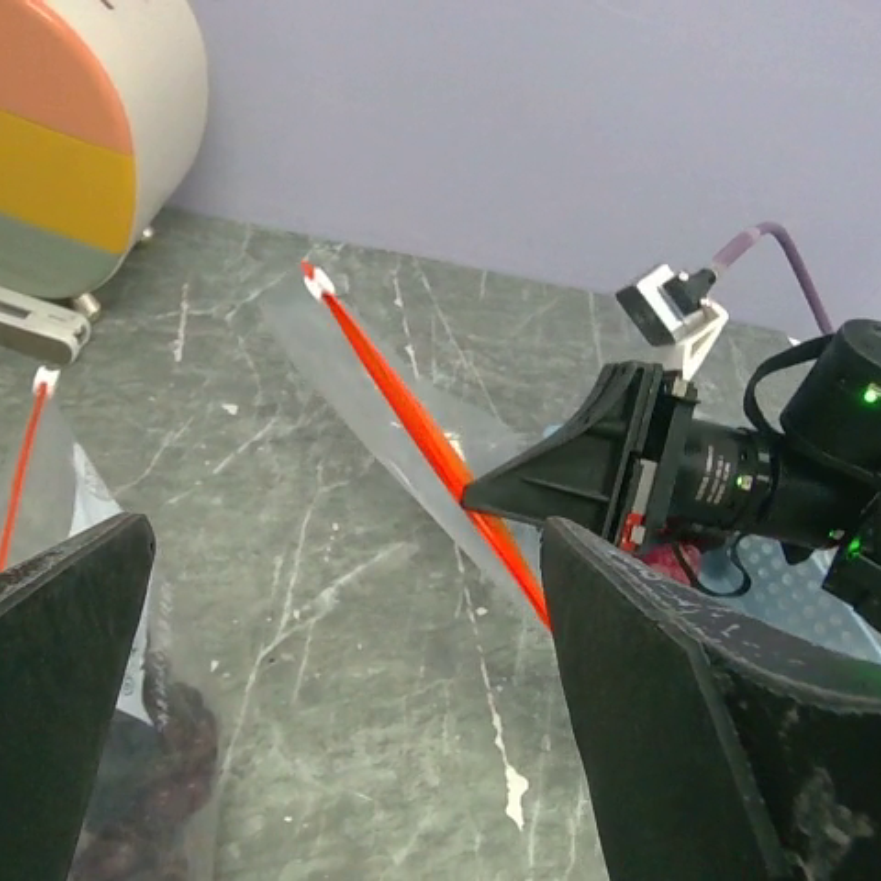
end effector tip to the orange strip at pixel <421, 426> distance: 10 inches
